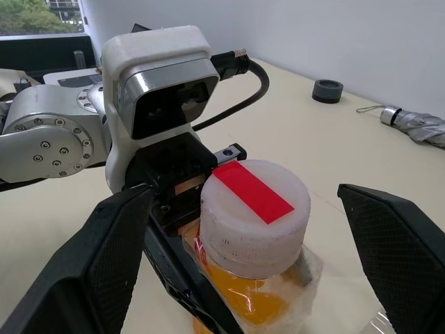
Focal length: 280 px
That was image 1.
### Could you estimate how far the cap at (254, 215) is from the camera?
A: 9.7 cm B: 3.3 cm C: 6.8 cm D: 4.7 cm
A: 9.7 cm

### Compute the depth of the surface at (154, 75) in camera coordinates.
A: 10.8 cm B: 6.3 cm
A: 10.8 cm

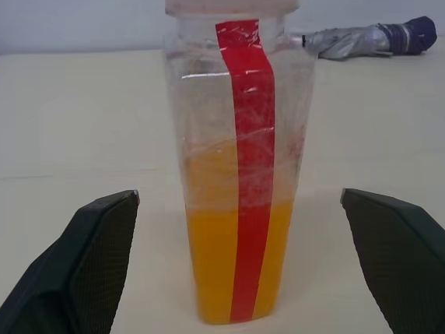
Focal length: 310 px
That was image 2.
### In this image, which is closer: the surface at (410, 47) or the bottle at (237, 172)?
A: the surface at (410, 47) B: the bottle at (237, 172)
B: the bottle at (237, 172)

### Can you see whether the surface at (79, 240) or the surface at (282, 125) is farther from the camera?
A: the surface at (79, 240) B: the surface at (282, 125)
B: the surface at (282, 125)

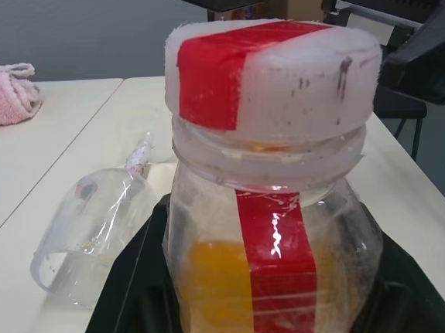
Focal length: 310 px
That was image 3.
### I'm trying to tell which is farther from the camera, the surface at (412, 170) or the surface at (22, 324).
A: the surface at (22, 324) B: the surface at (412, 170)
B: the surface at (412, 170)

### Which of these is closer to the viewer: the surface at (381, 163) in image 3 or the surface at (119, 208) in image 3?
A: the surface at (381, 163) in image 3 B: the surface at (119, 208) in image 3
B: the surface at (119, 208) in image 3

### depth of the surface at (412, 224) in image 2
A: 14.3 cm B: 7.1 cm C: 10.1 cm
B: 7.1 cm

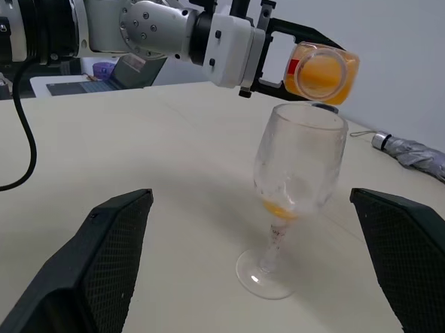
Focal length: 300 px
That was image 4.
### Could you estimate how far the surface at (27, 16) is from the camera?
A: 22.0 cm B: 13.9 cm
A: 22.0 cm

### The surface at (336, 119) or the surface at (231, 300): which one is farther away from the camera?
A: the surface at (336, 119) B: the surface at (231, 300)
B: the surface at (231, 300)

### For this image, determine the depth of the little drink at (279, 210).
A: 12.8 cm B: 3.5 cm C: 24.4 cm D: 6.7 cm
C: 24.4 cm

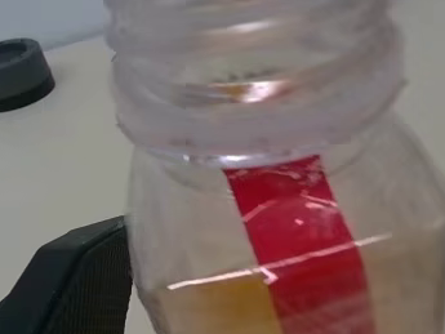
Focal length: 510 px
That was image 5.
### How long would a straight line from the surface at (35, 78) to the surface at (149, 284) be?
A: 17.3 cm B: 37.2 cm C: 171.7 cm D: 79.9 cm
B: 37.2 cm

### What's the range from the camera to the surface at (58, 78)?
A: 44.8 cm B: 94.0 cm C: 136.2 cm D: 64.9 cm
A: 44.8 cm

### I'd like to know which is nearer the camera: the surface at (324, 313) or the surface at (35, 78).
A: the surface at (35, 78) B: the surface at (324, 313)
B: the surface at (324, 313)

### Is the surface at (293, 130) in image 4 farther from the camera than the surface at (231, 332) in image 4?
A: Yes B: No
B: No

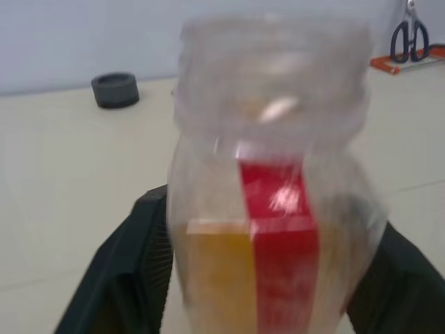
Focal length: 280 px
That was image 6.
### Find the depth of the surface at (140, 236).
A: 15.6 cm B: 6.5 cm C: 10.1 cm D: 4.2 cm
B: 6.5 cm

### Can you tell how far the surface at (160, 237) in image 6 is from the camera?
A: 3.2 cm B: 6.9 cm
B: 6.9 cm

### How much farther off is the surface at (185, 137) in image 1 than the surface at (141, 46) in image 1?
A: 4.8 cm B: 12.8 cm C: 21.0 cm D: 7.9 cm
A: 4.8 cm

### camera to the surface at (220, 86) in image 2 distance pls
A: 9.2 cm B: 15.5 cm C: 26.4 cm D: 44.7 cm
A: 9.2 cm

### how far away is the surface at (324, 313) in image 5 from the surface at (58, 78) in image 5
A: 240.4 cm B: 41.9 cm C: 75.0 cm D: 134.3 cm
B: 41.9 cm

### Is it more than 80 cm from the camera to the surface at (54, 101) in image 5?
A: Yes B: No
B: No

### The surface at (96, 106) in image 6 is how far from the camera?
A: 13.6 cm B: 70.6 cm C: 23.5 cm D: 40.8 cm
D: 40.8 cm

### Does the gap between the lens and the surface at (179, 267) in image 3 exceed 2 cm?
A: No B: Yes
B: Yes

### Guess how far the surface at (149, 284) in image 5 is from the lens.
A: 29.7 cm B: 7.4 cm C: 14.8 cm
B: 7.4 cm

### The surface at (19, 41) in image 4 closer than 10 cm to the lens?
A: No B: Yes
A: No

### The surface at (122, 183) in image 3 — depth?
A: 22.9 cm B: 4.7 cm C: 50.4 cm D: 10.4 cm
A: 22.9 cm

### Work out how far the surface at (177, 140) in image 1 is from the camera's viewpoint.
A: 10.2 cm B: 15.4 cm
B: 15.4 cm

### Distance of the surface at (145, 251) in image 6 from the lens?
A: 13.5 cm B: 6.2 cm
B: 6.2 cm

